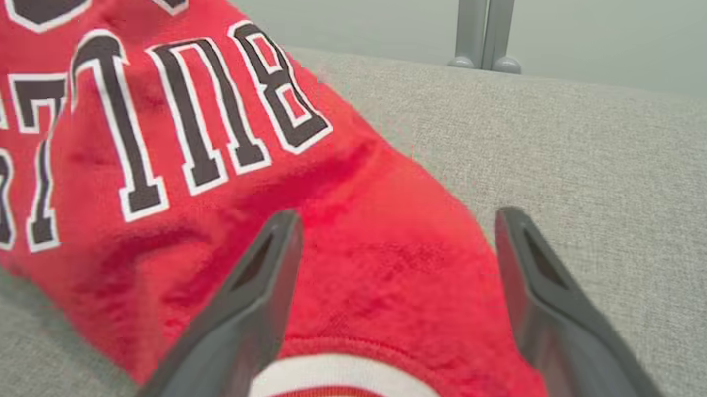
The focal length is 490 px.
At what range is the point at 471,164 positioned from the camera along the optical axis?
25.6 centimetres

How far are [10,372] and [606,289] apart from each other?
0.230 m

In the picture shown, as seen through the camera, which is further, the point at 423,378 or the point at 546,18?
the point at 546,18

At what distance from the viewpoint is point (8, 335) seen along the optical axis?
0.637ft

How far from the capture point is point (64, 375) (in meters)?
0.180

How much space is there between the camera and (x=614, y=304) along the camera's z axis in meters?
0.187

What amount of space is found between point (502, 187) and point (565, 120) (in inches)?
3.50

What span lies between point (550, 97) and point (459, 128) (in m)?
0.087

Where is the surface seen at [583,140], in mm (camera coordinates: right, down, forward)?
(134, -34, 274)

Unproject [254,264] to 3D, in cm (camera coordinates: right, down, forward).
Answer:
(-1.8, 1.2, 9.3)

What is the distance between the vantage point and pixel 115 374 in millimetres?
179

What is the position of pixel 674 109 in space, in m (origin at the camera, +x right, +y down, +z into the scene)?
(0.216, -0.060, 0.312)

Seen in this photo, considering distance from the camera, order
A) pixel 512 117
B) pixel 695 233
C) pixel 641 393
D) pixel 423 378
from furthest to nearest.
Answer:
pixel 512 117 → pixel 695 233 → pixel 423 378 → pixel 641 393

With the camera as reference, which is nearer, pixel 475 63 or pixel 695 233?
pixel 695 233

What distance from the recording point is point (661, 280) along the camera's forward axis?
7.71 inches

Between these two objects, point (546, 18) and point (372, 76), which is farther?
point (546, 18)

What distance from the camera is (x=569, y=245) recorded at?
8.31 inches

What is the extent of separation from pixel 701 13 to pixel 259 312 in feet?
2.043

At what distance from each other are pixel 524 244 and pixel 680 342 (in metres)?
0.127

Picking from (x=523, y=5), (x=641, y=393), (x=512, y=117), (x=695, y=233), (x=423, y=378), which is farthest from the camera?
(x=523, y=5)

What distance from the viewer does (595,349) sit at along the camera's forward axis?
2.80 inches

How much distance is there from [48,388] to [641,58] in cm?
64.2

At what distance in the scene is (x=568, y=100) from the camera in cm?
32.0
